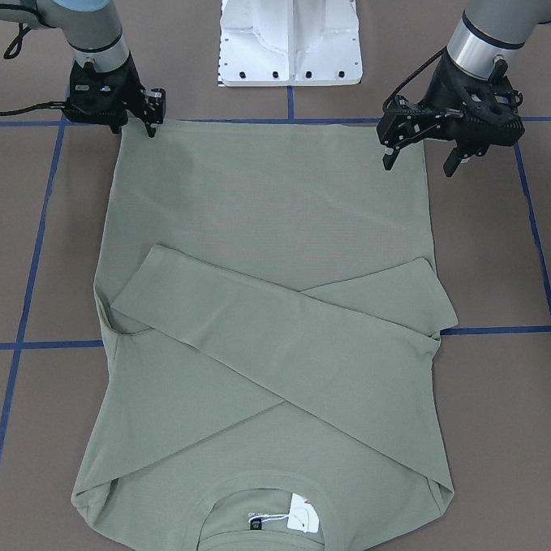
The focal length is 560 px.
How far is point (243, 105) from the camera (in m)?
1.01
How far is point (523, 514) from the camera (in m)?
0.75
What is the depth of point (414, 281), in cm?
87.7
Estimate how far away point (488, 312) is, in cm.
86.6
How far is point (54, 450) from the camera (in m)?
0.75
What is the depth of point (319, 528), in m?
0.72
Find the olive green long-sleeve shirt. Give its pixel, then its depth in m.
(273, 320), 0.831 m
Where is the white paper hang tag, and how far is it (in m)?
(303, 517), 0.726 m
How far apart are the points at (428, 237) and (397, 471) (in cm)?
36.0
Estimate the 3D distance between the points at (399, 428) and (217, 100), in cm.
65.0
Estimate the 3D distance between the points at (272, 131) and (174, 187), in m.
0.20
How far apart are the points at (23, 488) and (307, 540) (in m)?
0.38
